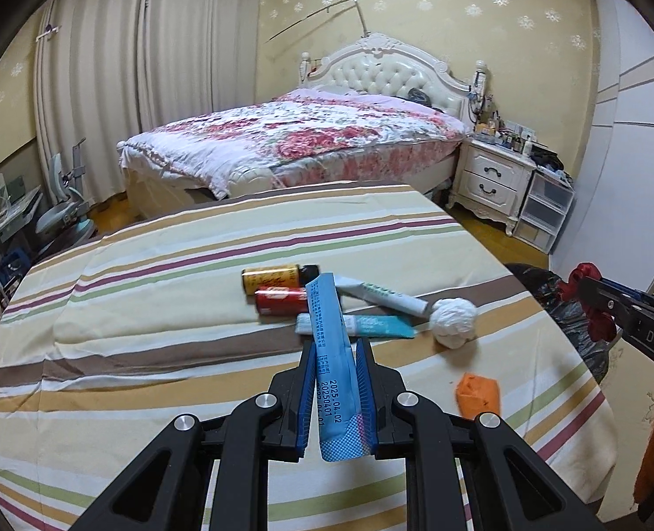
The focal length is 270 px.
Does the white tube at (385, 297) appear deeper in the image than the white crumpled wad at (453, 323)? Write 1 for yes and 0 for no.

1

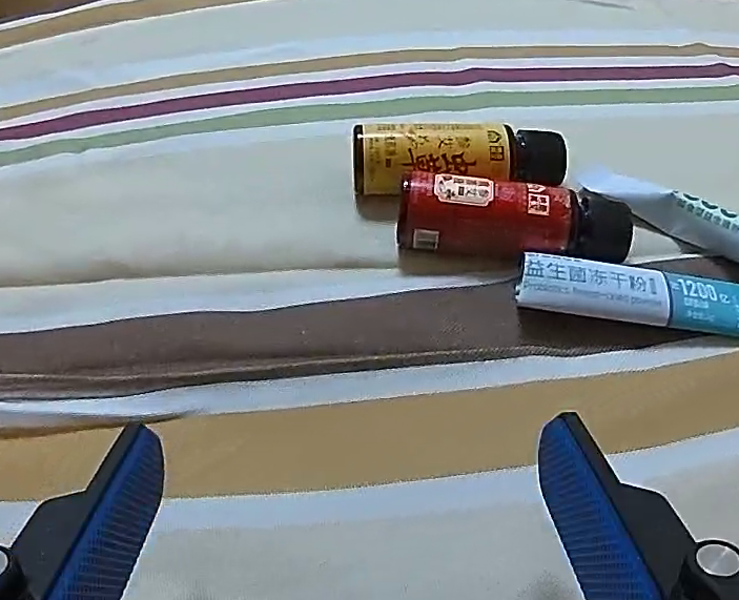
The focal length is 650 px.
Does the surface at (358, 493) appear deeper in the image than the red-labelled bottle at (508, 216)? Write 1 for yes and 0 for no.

0

